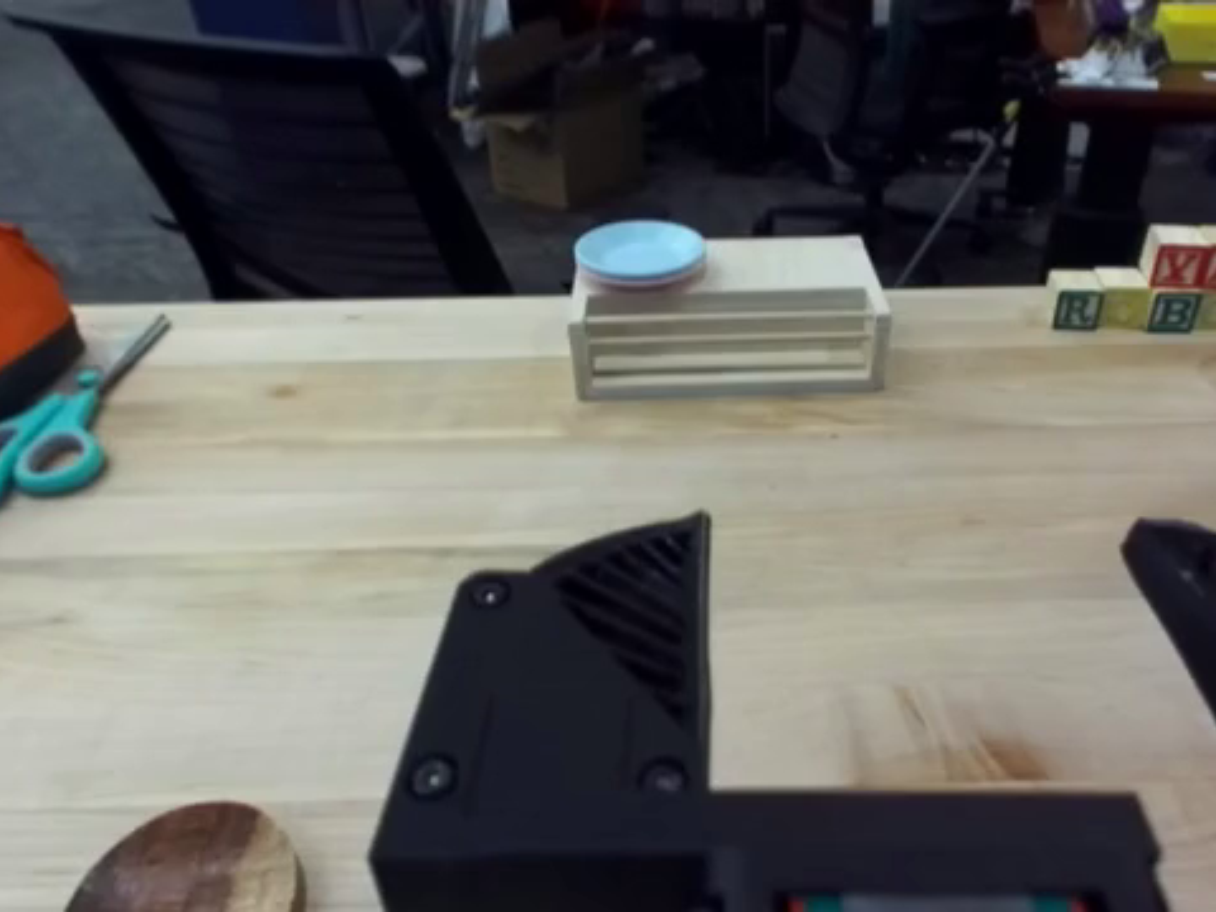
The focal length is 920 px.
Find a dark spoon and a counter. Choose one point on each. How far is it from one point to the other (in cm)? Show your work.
Dark spoon: pixel (186, 860), depth ≈ 30.1 cm
Counter: pixel (976, 507), depth ≈ 46.5 cm
Gap in the image plane ≈ 32.3 cm
Depth gap = 46.5 − 30.1 = 16.4 cm
Straight-line distance = √(gap in the image plane² + depth gap²) = √(32.3² + 16.4²) = 36.2 cm
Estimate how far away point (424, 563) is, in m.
0.437
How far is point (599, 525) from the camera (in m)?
0.458
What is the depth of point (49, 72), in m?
4.758
